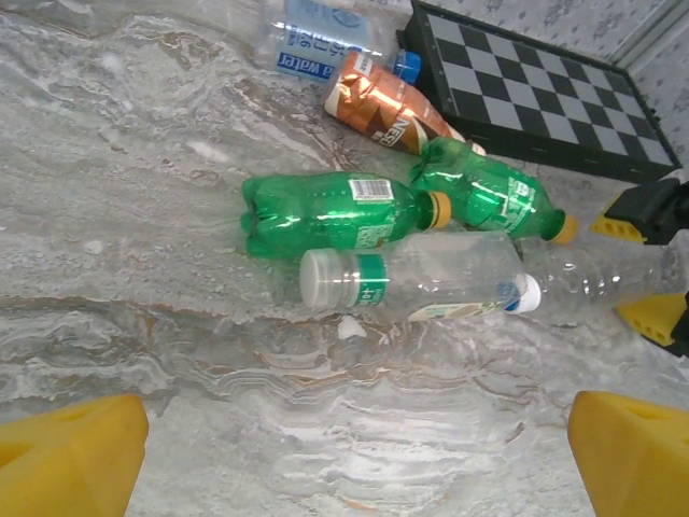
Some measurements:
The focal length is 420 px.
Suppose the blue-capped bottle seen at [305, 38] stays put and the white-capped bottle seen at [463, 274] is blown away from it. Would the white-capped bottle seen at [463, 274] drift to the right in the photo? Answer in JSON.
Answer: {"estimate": "yes"}
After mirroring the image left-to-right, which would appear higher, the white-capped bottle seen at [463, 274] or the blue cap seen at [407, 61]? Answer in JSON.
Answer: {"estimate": "the blue cap"}
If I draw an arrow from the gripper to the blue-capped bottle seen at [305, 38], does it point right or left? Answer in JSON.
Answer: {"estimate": "left"}
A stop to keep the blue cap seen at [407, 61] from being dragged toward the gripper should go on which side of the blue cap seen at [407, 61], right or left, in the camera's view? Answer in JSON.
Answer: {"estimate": "left"}
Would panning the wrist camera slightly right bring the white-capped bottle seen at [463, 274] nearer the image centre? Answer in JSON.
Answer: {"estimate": "yes"}
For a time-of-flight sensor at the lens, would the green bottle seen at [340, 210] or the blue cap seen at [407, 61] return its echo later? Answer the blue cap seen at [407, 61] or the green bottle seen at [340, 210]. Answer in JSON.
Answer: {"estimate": "the blue cap"}
